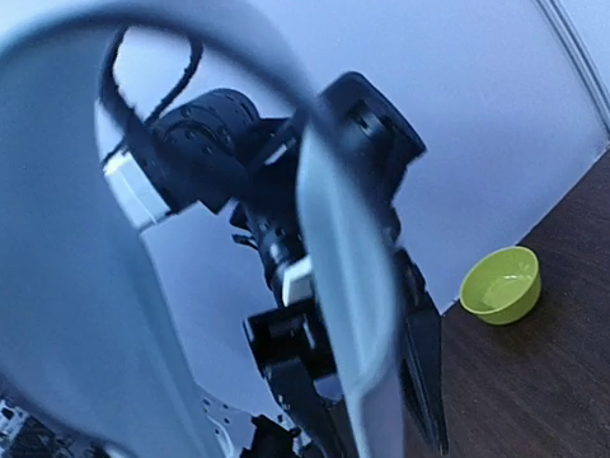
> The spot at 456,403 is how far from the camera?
463 millimetres from the camera.
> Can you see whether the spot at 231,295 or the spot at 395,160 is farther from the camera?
It would be the spot at 231,295.
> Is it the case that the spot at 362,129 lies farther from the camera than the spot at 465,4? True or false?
False
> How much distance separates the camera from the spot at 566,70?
614 millimetres from the camera.
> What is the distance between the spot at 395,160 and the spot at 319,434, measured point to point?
It's about 149 millimetres.
